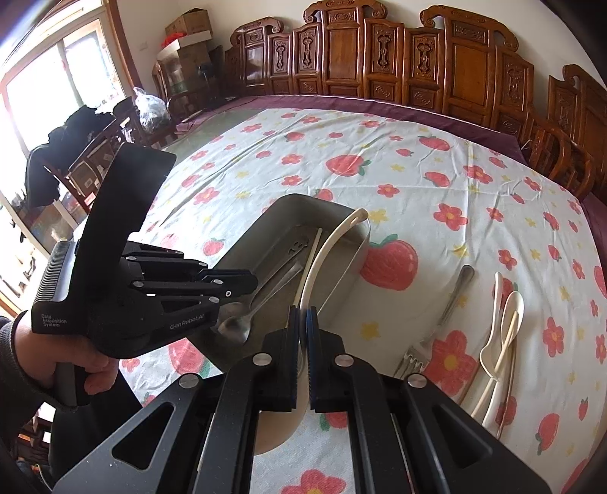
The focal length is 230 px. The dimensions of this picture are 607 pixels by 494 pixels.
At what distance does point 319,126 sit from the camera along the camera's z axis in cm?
54.6

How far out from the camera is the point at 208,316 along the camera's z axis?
0.136 m

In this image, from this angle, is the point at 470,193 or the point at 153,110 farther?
the point at 153,110

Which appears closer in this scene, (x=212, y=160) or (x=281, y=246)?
(x=281, y=246)

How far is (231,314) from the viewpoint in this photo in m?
0.240

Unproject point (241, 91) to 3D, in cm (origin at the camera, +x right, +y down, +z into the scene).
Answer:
(-48.1, -129.9, 146.1)

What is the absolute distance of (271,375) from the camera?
7.5 centimetres

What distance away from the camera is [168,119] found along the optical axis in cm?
136.7

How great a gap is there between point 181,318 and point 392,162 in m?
0.427

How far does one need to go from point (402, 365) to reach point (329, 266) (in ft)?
0.457

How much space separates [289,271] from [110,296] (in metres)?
0.207

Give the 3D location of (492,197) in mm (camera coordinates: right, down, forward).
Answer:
(345, -108, 308)

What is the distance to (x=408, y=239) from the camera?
28.2cm

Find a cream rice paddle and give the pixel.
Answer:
(326, 251)

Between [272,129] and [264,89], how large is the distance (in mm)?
1162

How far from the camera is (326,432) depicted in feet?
0.543

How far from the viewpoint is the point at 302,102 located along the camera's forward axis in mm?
1079

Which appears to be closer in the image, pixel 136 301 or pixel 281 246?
pixel 136 301
